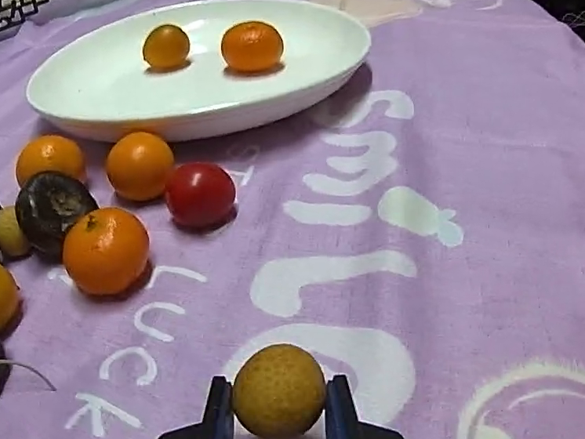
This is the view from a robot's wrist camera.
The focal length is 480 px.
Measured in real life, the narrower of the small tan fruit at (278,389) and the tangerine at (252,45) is the small tan fruit.
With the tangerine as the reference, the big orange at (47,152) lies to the left in the picture.
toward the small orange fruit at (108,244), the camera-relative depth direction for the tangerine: closer
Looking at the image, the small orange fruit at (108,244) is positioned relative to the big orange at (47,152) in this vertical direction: down.
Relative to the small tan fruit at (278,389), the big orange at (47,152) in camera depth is farther.
